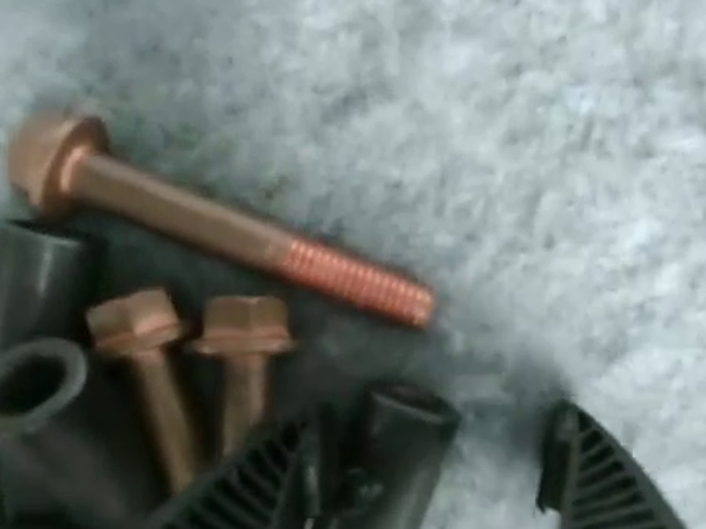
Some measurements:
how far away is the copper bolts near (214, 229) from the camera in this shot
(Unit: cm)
It's 11.7 centimetres away.
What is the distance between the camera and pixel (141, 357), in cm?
It's about 11.7 centimetres away.
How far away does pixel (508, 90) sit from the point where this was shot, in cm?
12.1 centimetres or so.
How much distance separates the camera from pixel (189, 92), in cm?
12.7 centimetres or so.
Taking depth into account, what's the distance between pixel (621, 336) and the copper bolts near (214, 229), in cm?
Around 7.3 centimetres.
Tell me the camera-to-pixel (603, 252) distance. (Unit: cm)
Its depth is about 12.0 centimetres.
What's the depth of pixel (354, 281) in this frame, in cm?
Estimated at 11.6 centimetres.
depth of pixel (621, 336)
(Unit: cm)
It's roughly 12.0 centimetres from the lens.
